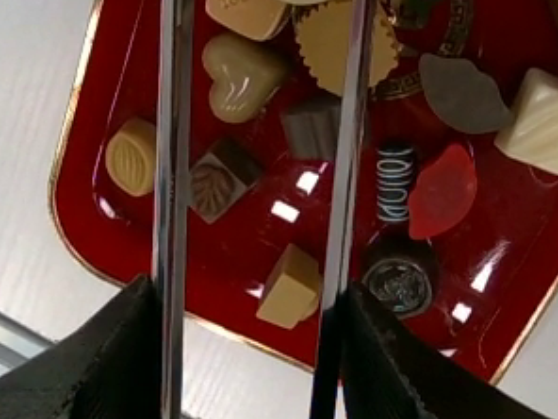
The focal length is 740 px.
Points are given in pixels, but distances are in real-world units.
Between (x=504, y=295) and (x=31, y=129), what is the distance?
178mm

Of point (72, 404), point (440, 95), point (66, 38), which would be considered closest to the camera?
point (72, 404)

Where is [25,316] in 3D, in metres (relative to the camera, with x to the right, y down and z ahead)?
(-0.105, 0.044, 0.304)

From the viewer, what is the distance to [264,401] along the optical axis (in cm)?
29.5

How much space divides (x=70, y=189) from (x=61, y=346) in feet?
0.53

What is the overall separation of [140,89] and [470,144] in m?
0.11

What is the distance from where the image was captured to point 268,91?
0.23 meters

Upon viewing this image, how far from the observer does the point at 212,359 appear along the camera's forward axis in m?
0.29

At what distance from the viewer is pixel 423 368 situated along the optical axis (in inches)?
3.80

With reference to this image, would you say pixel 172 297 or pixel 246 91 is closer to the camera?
pixel 172 297

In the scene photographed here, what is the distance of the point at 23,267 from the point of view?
0.29 meters

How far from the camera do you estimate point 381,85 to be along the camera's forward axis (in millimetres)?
233

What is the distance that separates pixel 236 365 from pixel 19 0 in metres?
0.16

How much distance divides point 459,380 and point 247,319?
0.17 meters

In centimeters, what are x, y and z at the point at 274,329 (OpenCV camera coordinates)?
(-0.2, 4.2, 26.1)

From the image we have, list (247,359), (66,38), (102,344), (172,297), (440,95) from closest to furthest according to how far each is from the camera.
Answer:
(102,344)
(172,297)
(440,95)
(66,38)
(247,359)

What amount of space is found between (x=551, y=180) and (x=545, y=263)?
26 millimetres

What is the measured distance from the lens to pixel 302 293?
245 mm

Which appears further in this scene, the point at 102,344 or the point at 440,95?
the point at 440,95

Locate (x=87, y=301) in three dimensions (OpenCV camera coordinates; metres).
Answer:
(-0.077, 0.037, 0.294)

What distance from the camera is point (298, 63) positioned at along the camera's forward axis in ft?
0.77

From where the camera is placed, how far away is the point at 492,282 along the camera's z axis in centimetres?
25.1

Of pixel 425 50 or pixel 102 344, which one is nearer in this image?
pixel 102 344
